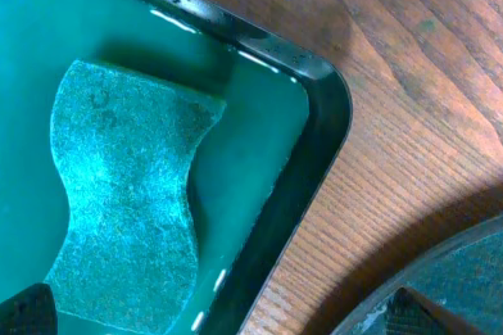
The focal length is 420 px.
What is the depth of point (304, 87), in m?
0.200
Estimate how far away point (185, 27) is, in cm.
19.4
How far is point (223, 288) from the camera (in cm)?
21.6
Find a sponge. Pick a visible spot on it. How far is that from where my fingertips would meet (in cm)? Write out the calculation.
Where the fingertips would meet: pixel (217, 308), depth ≈ 9.5 cm
Sponge: pixel (123, 191), depth ≈ 18.2 cm
Forward = object depth - fingertip depth = 18.2 - 9.5 = 8.7 cm
Right of the fingertips ≈ -4.2 cm
Down from the fingertips ≈ -2.0 cm
Distance = √(forward² + right² + down²) = √(8.7² + (-4.2)² + (-2.0)²) = 9.9 cm
